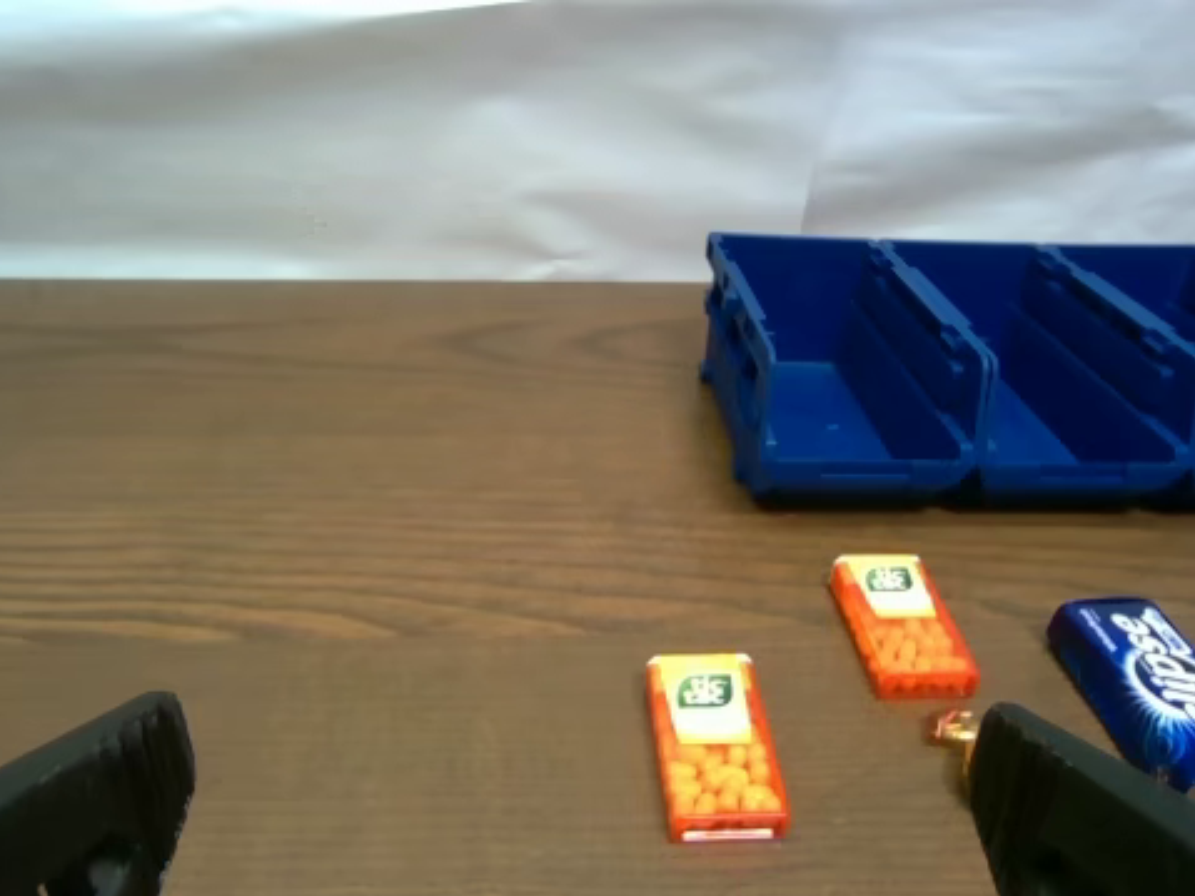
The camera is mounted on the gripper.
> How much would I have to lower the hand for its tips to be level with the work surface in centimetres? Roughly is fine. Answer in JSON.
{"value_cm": 16}
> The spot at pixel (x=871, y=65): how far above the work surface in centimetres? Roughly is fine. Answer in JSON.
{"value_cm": 16}
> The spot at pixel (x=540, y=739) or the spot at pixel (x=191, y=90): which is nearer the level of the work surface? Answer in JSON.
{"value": "spot at pixel (x=540, y=739)"}
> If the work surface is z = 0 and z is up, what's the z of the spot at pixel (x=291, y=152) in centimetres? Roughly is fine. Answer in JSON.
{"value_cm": 9}
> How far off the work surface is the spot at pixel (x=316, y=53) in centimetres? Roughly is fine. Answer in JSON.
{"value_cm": 16}
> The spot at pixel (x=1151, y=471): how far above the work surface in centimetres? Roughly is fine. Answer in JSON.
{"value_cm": 3}
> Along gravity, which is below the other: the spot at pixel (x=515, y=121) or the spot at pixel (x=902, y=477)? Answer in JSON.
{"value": "spot at pixel (x=902, y=477)"}
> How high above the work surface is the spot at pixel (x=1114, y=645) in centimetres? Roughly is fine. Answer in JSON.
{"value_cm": 2}
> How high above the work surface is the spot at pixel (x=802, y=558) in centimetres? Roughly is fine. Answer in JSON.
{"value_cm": 0}
